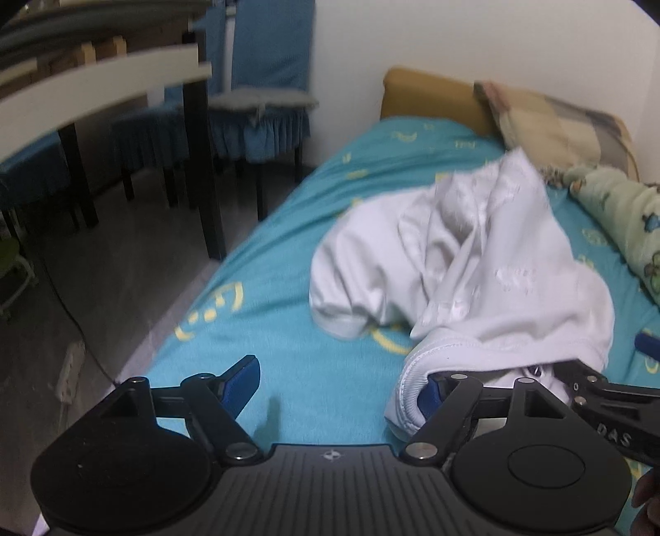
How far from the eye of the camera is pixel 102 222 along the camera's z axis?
108.8 centimetres

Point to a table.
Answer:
(99, 91)

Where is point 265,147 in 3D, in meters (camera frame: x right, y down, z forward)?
(-0.215, -0.446, 0.887)

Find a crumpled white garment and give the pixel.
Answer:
(462, 264)

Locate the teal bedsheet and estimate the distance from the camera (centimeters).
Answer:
(289, 256), 33.4 centimeters

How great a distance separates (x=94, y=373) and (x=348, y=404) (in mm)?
763

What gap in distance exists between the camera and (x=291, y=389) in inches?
8.47

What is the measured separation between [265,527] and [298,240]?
0.33 m

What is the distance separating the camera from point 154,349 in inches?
26.81

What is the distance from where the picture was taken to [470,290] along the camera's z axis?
19.8cm

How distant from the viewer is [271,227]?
392 mm

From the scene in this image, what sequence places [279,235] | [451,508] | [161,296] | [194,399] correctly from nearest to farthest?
[451,508] < [194,399] < [279,235] < [161,296]

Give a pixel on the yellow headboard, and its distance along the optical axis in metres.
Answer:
[429,95], 0.866 metres

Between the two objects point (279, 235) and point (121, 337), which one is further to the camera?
point (121, 337)

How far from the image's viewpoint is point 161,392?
0.285 feet

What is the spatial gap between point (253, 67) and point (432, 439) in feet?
4.60

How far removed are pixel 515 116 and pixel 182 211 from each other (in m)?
1.26

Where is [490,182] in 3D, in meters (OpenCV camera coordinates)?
(0.153, -0.103, 0.260)

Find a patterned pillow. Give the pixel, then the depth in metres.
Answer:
(553,120), 0.676 metres

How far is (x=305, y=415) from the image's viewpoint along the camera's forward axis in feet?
0.65

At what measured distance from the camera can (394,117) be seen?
35.24 inches

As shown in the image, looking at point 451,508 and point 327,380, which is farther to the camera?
point 327,380
